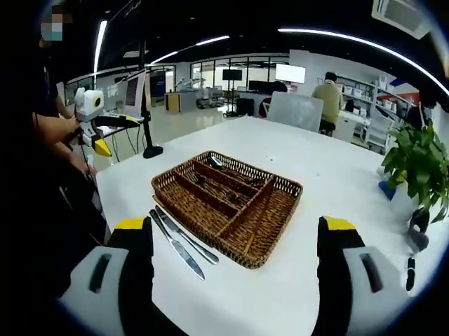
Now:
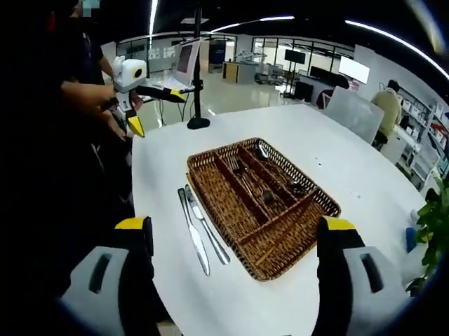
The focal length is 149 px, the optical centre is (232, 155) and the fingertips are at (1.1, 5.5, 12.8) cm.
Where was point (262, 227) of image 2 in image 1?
[235, 218]
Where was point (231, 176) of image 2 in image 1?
[194, 186]
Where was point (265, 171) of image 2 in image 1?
[223, 176]
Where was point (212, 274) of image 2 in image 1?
[207, 276]
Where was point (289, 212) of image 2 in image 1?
[255, 201]
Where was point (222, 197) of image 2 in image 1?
[191, 208]
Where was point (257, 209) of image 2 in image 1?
[225, 206]
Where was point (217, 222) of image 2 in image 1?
[193, 229]
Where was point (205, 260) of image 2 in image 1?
[195, 266]
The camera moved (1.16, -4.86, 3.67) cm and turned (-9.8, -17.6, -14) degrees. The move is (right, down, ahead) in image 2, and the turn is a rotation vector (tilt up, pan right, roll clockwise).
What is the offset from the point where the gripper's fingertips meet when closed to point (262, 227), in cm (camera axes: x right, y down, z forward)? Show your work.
Match in image 1: (235, 218)
Lens distortion: too large to triangulate
Estimated depth ~ 25.2 cm
Right of the camera ~ 5.7 cm
Down from the camera ~ 13.6 cm
From the fingertips = (right, down, depth) - fingertips = (5.7, 13.6, 25.2) - (1.1, 5.5, 12.8) = (4.6, 8.1, 12.4) cm
Is that point where the fingertips would close? no
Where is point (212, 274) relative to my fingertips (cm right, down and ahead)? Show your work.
Match in image 1: (207, 276)
Lens distortion: too large to triangulate
Estimated depth ~ 21.3 cm
Right of the camera ~ -3.7 cm
Down from the camera ~ 22.5 cm
From the fingertips = (right, down, depth) - fingertips = (-3.7, 22.5, 21.3) - (1.1, 5.5, 12.8) = (-4.8, 17.0, 8.5) cm
Is that point where the fingertips would close? no
